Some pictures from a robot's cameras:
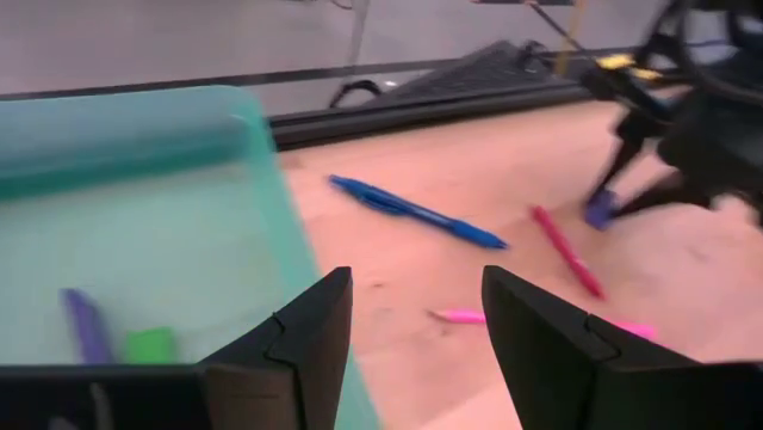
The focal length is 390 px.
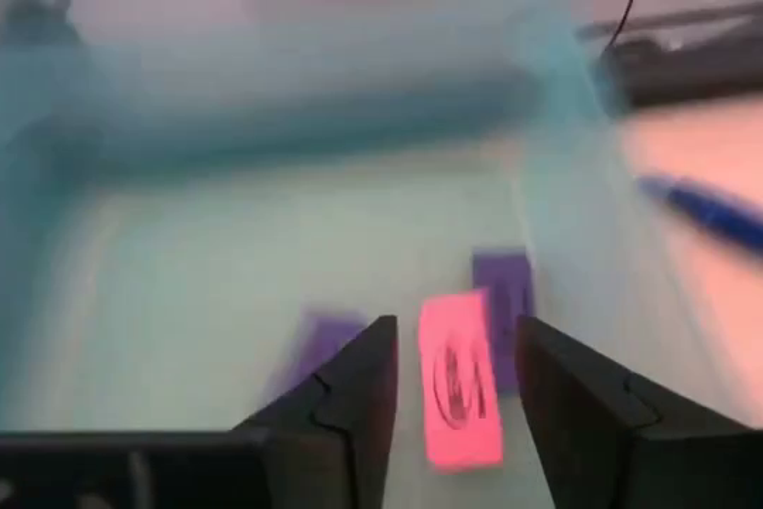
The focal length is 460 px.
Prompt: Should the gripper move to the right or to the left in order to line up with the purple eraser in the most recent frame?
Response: Right.

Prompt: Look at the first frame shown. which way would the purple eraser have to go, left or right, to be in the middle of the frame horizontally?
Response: Right.

